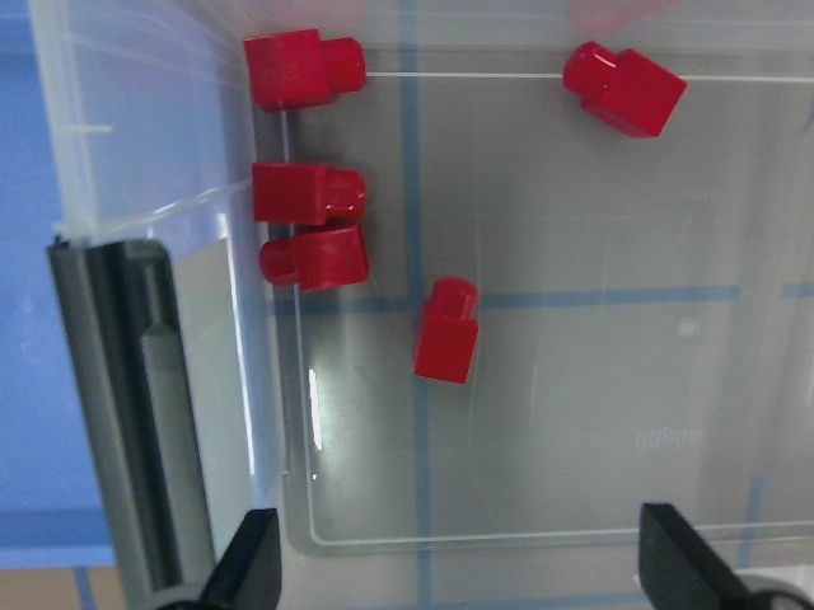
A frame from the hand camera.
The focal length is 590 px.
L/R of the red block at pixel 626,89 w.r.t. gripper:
Right.
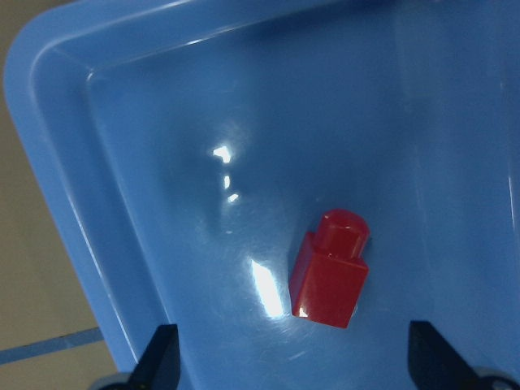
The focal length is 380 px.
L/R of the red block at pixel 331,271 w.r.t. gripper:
Right.
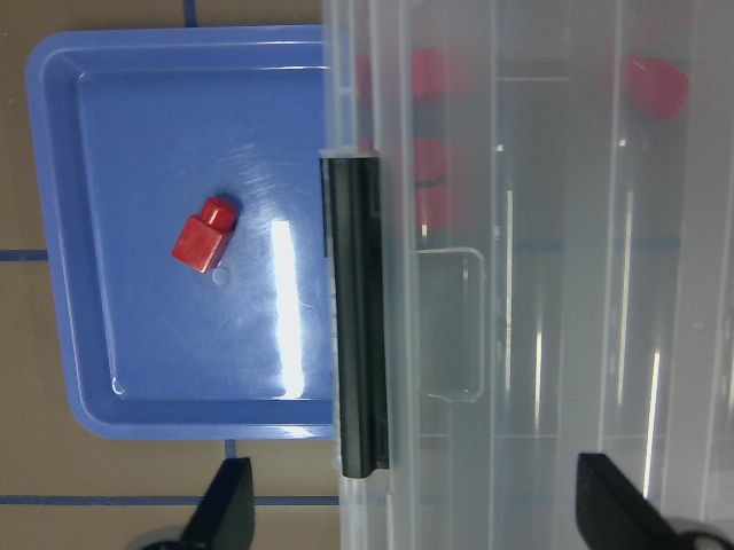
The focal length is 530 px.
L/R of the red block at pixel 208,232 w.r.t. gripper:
Left.
